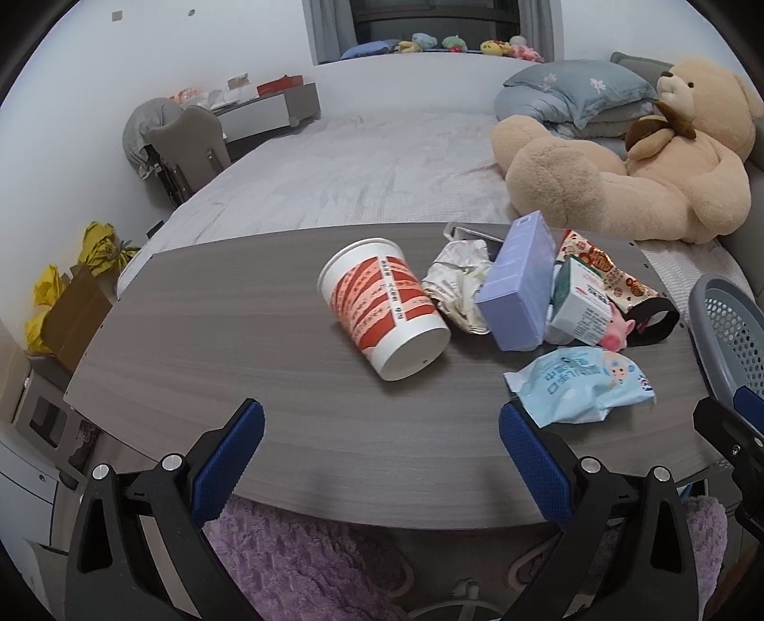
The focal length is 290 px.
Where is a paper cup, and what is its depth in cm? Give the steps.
Location: (367, 283)
Edges: (346, 330), (421, 285)
Span in pixels = √((421 − 346)² + (330 − 285)²) = 87 px
Actual span ≈ 5.7 cm
Distance = focal length × actual span / span in pixels = 290 × 5.7 / 87 = 19.0 cm
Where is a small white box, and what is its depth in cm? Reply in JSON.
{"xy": [579, 300], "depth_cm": 15.6}
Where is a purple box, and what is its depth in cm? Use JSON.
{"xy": [513, 298], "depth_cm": 16.0}
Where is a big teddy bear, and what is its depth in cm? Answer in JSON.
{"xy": [587, 197], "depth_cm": 33.8}
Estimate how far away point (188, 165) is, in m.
1.09
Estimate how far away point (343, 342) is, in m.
0.23
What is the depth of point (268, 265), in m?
0.32
